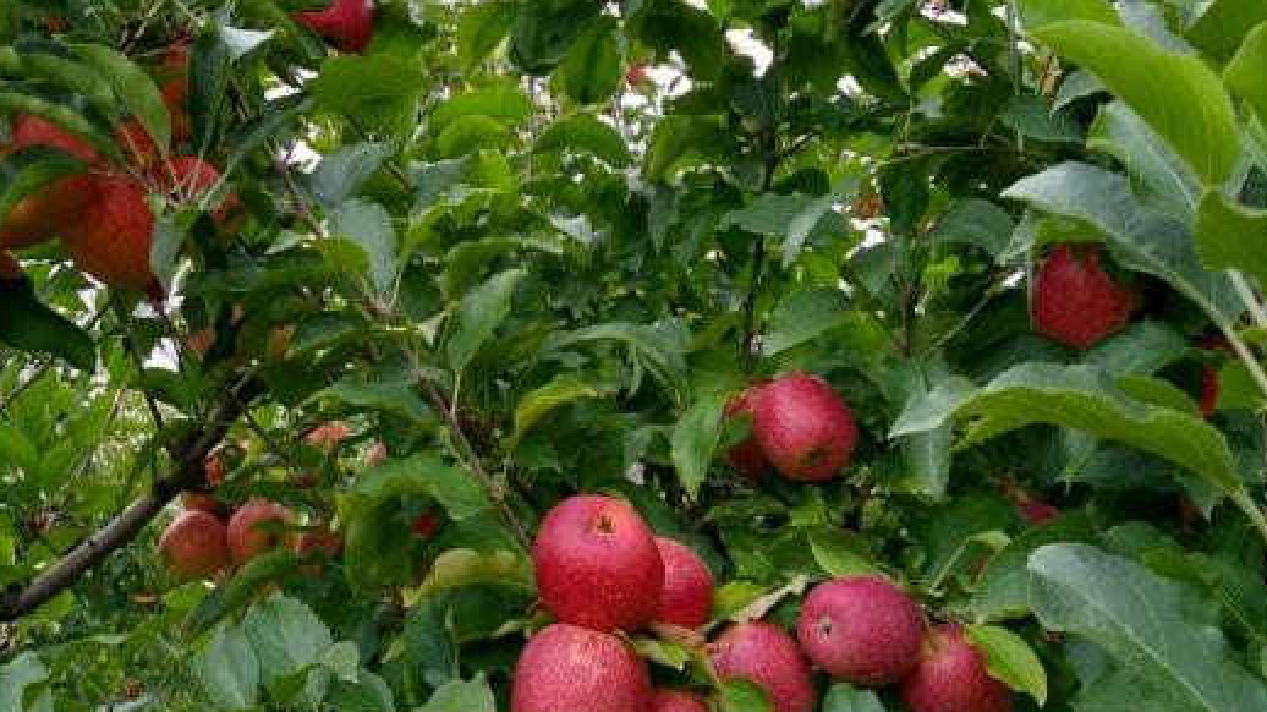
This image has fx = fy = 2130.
Which one is deeper in the image, the green leaf at pixel (1074, 412) or the red apple at pixel (578, 696)? Answer: The red apple.
Can you measure the green leaf at pixel (1074, 412) to the red apple at pixel (578, 696)? Answer: 0.294 m.
